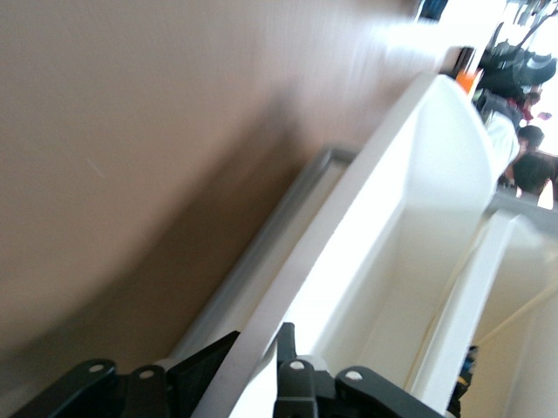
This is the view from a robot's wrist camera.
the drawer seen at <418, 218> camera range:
28.6 cm
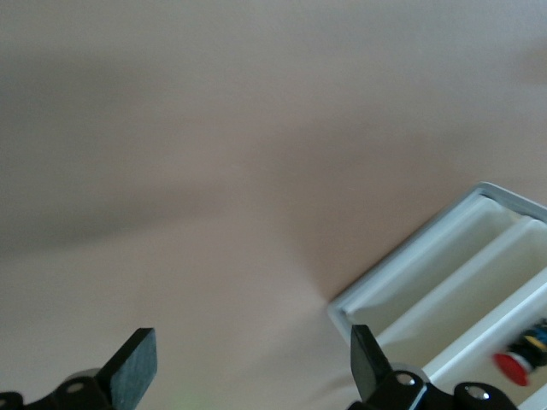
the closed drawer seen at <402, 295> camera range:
45.6 cm
